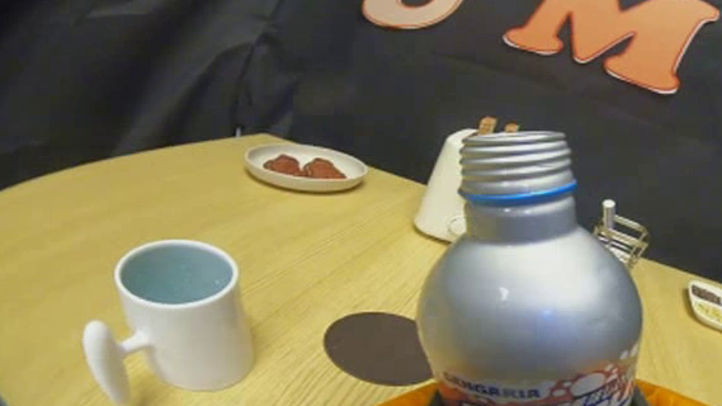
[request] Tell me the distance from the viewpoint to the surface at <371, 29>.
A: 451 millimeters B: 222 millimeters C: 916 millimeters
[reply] C
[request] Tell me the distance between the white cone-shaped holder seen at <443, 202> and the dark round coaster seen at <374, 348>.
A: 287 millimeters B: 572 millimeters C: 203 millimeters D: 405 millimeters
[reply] A
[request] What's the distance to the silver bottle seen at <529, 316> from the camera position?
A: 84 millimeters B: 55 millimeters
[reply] A
